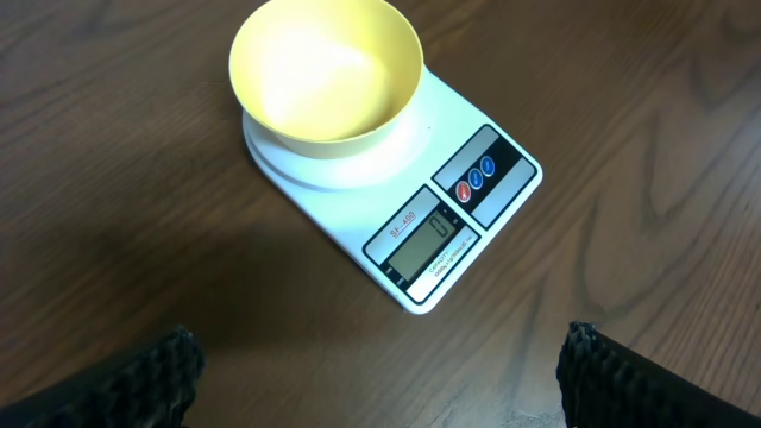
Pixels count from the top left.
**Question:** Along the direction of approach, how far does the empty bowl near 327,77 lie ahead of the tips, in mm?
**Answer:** 224 mm

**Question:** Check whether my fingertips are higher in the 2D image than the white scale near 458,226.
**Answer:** no

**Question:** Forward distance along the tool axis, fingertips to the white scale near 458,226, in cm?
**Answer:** 17.2 cm

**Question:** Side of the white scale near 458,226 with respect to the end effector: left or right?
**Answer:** right

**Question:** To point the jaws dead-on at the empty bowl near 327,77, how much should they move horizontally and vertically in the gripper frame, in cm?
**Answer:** left 4.0 cm / up 3.8 cm

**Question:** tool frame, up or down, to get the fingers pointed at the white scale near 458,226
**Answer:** down

